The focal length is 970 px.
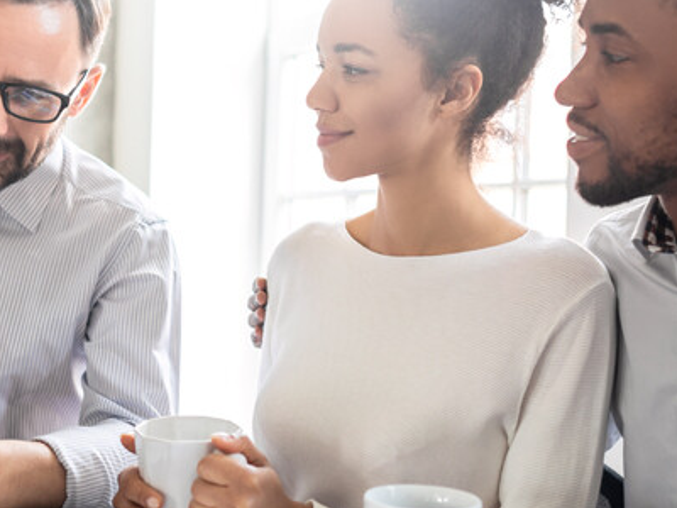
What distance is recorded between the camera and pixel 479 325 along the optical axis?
1188 millimetres

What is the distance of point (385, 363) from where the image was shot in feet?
4.07

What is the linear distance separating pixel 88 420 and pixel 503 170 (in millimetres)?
1529

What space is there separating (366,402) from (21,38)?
29.1 inches

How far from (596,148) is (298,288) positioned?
0.48 metres

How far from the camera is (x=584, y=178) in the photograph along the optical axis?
1.15 metres

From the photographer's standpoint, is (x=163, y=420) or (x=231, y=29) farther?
(x=231, y=29)

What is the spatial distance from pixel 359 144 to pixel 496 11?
250mm

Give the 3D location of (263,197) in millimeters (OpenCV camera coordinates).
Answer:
(-293, -220, 3760)

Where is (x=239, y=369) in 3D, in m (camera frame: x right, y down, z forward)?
(-0.39, 0.45, 3.79)

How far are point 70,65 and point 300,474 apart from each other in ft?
2.35

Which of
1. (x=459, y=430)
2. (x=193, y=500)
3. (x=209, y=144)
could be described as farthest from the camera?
(x=209, y=144)

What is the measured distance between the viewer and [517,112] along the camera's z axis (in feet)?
4.62

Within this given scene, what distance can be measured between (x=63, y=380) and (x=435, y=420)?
0.65 metres

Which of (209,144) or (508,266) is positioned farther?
(209,144)

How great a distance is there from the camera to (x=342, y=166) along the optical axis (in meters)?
1.30

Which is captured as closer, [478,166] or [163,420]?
[163,420]

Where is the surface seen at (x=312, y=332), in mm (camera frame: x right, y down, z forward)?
(-37, 108, 1336)

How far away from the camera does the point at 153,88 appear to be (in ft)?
11.8

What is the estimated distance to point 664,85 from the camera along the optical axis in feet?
3.50

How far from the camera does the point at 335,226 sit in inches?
57.6

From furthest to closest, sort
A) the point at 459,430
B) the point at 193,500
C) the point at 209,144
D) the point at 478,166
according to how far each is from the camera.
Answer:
the point at 209,144
the point at 478,166
the point at 459,430
the point at 193,500

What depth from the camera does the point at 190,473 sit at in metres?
0.94
